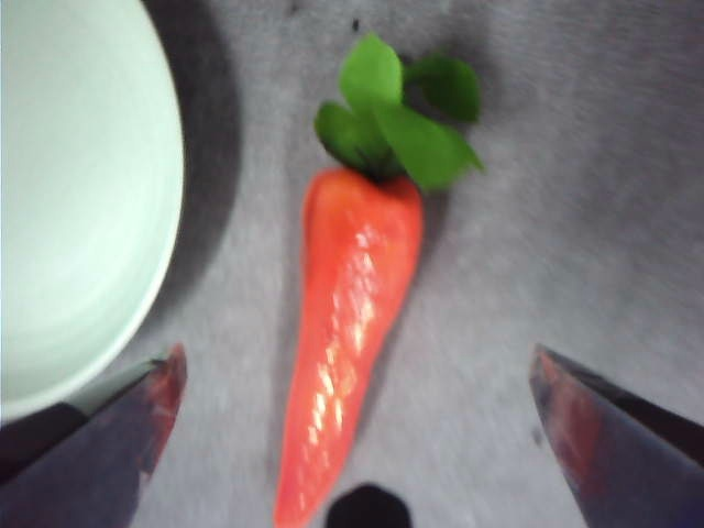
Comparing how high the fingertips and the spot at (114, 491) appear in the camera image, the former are higher.
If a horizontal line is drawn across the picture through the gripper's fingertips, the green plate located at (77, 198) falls above it.
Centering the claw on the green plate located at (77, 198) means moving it 118 millimeters to the left and 22 millimeters up.
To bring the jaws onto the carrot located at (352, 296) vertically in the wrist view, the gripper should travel 3 millimeters up.
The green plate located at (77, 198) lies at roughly 209 millimeters from the camera.
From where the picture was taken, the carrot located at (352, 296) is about 163 millimeters away.
